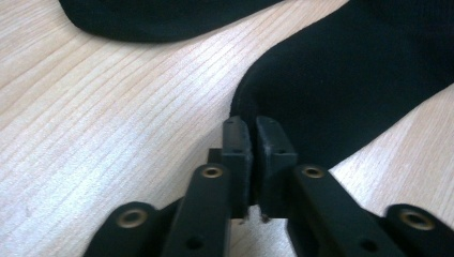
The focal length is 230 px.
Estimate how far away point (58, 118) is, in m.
0.11
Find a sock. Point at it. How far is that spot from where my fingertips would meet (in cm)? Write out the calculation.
Where the fingertips would meet: pixel (246, 144), depth ≈ 11.4 cm
Sock: pixel (344, 77), depth ≈ 12.0 cm
Forward = object depth - fingertip depth = 12.0 - 11.4 = 0.6 cm
Right of the fingertips ≈ 5.1 cm
Down from the fingertips ≈ -3.4 cm
Distance = √(forward² + right² + down²) = √(0.6² + 5.1² + (-3.4)²) = 6.2 cm
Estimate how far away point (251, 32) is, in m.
0.14
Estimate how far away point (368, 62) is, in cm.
12.6
